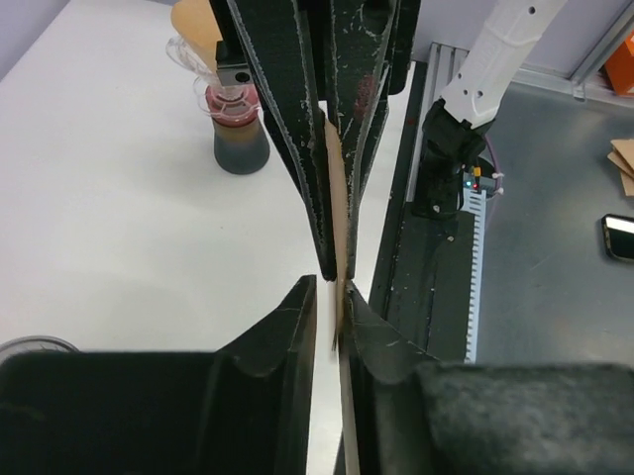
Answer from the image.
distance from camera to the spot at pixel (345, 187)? ~117 mm
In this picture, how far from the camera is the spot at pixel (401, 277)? ~566 mm
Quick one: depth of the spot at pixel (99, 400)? ~32 mm
